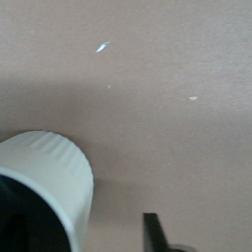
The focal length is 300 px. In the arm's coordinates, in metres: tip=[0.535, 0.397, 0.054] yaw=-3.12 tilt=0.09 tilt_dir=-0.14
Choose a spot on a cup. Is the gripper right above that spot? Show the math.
Cup: at (48, 162)
Where the gripper would land: (84, 226)
Gap right in the picture ≈ -0.018 m
Gap up in the picture ≈ 0.036 m
Picture right, in the arm's axes = (cos(yaw), sin(yaw)) = (cos(-3.12), sin(-3.12)) = (-1.000, -0.022)
Picture up, in the arm's axes = (-sin(yaw), cos(yaw)) = (0.022, -1.000)
Move = gap right × picture right + gap up × picture up = -0.018 × (-1.000, -0.022) + 0.036 × (0.022, -1.000) = (0.019, -0.036) m
New position = tip + move = (0.535, 0.397) + (0.019, -0.036) = (0.554, 0.361) m
Length of the move = √(0.019² + (-0.036)²) = 0.041 m
Lined up (within 0.02 m)? 0.041 ≥ 0.02, so no
